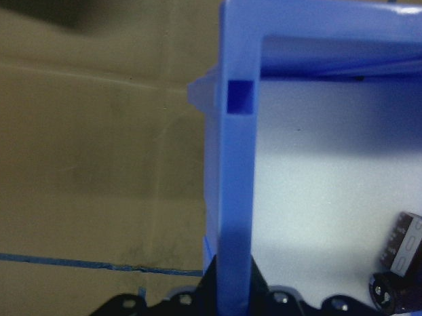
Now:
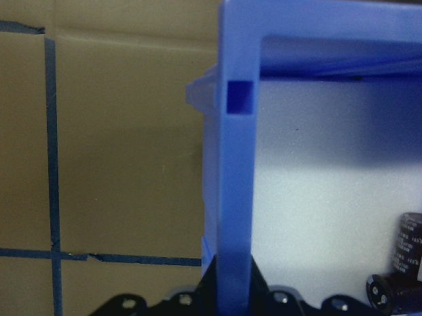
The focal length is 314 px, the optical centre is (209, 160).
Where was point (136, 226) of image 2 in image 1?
[24, 230]
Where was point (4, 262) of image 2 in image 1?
out of view
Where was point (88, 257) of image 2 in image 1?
out of view
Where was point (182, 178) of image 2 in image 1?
[66, 189]
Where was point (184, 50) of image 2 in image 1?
[64, 74]
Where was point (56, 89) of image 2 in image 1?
out of view
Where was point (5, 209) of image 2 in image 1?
out of view
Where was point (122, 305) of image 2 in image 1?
on the gripper
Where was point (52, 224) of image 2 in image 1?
out of view
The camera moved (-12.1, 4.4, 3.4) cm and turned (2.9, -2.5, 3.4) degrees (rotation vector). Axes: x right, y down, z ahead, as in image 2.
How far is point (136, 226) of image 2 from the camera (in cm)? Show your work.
In image 1: (24, 230)
Lens distortion: small
Corrected for the turn = (24, 230) rotated by (-2.9, 2.5, -3.4) degrees = (45, 255)
Shift in x = 45 - 136 = -91 px
Pixels from centre = 45 - 209 = -164 px
Depth = (focal length * move right - pixels from centre * move ahead) / shift = (314 * (-12.1) - (-164) * 3.4) / (-91) = (-3799.4 - (-557.6)) / (-91) = -3241.8 / (-91) = 35.6 cm
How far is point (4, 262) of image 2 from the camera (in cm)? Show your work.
In image 1: out of view, so can't triangulate
Estimated depth ≈ 35.1 cm
